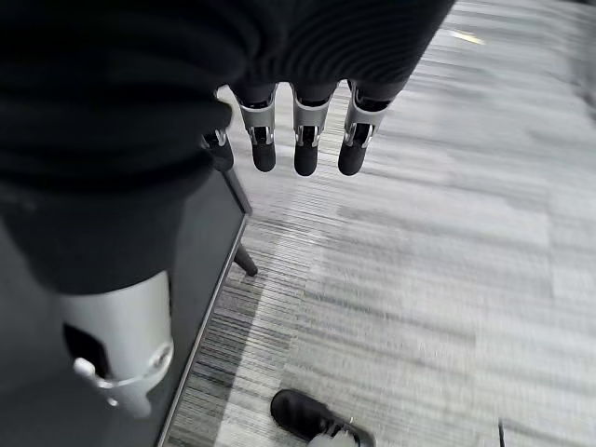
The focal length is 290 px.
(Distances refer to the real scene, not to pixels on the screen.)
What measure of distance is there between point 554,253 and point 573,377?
0.779ft

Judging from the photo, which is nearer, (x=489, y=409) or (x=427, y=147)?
(x=489, y=409)

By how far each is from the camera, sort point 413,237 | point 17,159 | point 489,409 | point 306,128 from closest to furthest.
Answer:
point 17,159
point 306,128
point 489,409
point 413,237

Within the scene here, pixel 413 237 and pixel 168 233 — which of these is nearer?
pixel 168 233

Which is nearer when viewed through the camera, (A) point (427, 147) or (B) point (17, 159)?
(B) point (17, 159)

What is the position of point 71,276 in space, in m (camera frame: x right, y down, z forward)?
(-0.041, 0.007, 0.057)

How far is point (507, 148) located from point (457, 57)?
1.057 ft

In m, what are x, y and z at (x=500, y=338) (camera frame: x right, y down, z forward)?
(0.411, 0.192, 0.560)

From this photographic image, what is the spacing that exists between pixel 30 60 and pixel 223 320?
2.058 feet

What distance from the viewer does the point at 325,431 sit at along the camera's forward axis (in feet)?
1.59

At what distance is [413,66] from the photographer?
0.265 ft

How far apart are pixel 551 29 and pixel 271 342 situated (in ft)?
3.86

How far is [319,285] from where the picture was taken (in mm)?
633

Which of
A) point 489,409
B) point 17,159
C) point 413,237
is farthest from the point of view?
point 413,237

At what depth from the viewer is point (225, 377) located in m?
0.58

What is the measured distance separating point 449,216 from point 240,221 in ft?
1.61

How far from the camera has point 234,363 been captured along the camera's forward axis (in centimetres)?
59.2

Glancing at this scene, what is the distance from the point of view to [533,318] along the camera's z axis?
0.57 metres

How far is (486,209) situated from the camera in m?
0.66

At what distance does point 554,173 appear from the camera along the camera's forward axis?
670 mm

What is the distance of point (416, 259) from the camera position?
633 mm

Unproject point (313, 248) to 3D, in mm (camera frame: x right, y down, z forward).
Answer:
(67, 24, 666)
